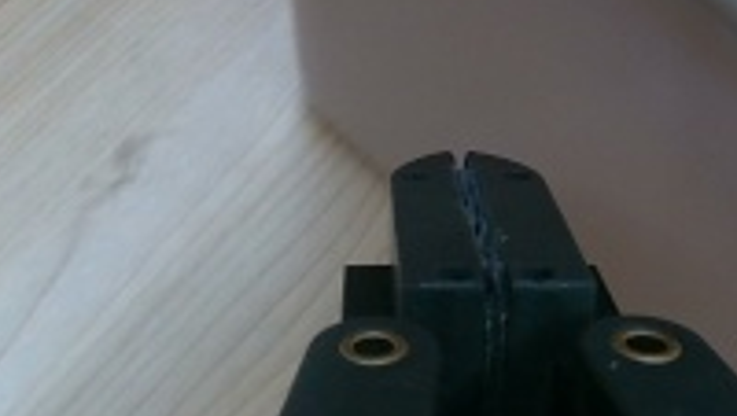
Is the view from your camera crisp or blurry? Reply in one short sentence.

The view is rather soft and blurry.

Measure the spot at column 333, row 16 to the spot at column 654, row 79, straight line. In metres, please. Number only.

0.077

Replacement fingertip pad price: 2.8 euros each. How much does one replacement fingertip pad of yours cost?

2.8 euros

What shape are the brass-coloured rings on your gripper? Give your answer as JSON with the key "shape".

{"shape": "round"}

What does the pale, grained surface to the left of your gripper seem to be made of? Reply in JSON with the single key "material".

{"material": "wood or wood-effect laminate"}

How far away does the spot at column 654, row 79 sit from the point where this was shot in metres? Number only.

0.113

